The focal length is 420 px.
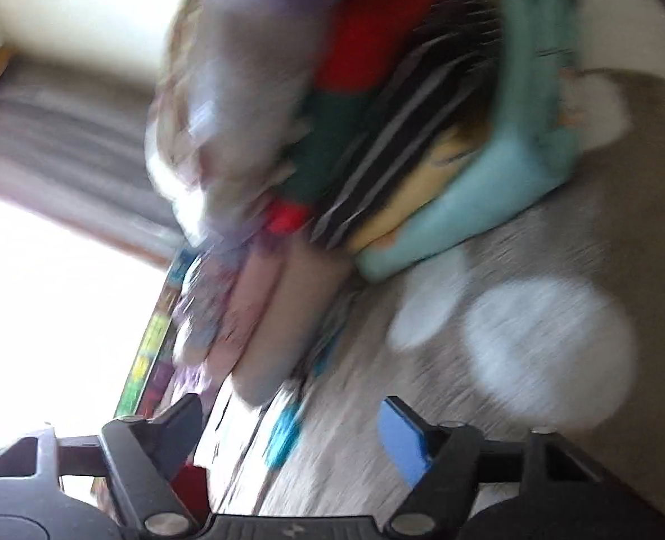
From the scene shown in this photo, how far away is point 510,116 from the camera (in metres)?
0.158

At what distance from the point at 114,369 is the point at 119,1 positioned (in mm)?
1742

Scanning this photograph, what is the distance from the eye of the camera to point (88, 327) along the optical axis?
1909 mm

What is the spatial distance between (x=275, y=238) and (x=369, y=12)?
0.215m

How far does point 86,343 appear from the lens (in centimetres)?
189.8

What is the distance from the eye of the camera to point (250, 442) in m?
0.566

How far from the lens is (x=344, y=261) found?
345mm

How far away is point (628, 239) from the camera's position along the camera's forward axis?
13.0cm

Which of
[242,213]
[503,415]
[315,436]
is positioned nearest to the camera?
[503,415]

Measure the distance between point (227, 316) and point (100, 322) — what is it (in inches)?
74.52

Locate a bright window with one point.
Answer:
(32, 329)

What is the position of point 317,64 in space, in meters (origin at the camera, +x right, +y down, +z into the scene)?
(-0.005, -0.093, 0.173)

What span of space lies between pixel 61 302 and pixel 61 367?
34.9cm

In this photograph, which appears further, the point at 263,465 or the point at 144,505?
the point at 263,465

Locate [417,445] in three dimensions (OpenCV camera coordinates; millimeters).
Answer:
(21, 42, 94)

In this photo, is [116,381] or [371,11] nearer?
[371,11]

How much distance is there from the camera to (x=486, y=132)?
170 mm

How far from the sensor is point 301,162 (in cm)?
23.4
